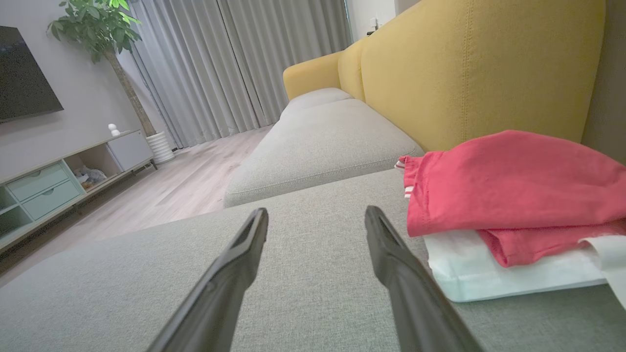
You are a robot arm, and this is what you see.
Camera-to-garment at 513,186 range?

Approximately 7.5 inches.

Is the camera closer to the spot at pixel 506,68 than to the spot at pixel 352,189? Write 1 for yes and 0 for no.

0

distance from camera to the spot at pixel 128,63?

Approximately 123.2 inches.

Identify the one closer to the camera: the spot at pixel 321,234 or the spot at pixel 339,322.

The spot at pixel 339,322.

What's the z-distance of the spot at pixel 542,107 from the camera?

Approximately 18.7 inches.

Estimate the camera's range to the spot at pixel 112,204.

Approximately 80.1 inches.

